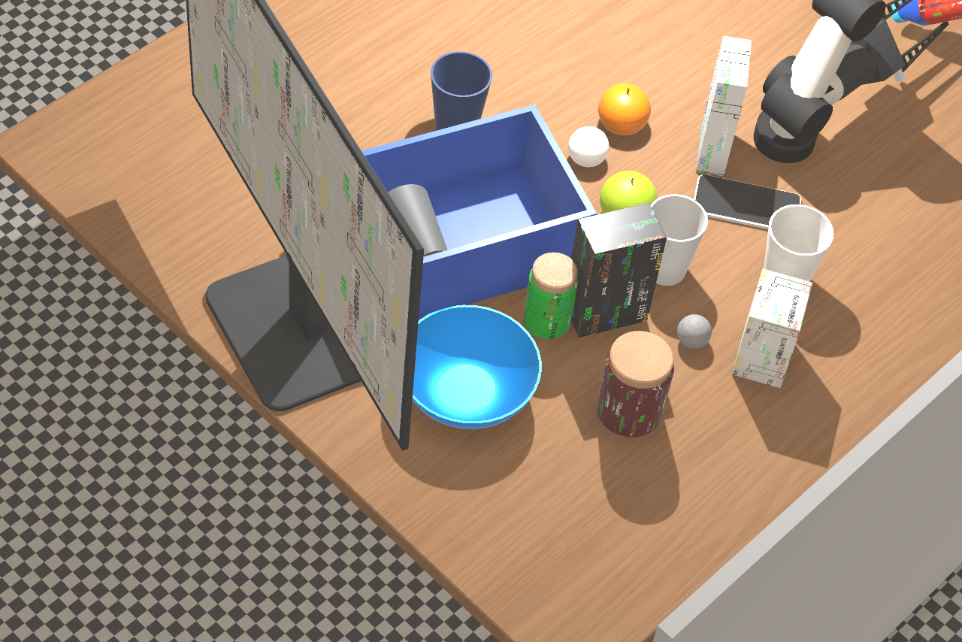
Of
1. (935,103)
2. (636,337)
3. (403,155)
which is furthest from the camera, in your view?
(935,103)

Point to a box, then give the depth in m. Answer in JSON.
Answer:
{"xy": [724, 105], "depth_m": 2.681}

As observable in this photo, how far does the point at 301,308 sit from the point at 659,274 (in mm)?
482

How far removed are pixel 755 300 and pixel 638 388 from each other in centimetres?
19.9

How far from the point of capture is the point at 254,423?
127.53 inches

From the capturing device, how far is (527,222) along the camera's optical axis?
2.72 metres

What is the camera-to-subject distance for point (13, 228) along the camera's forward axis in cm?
343.7

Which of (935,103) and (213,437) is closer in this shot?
(935,103)

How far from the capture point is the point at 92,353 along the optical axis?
10.816 ft

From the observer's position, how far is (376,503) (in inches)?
96.27

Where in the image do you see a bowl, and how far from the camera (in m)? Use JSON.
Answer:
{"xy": [473, 367], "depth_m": 2.569}

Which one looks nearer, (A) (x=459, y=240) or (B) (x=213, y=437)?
(A) (x=459, y=240)

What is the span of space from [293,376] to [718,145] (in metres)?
0.68

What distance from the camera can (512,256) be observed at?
2585 mm

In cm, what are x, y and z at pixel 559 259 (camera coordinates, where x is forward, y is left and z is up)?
(254.1, -10.0, 7.8)

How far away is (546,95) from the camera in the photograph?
2.86 metres

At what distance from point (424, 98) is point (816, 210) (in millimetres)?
590

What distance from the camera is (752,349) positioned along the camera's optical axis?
2.54m

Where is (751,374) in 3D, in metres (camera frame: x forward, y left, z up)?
(2.584, -0.351, -0.070)
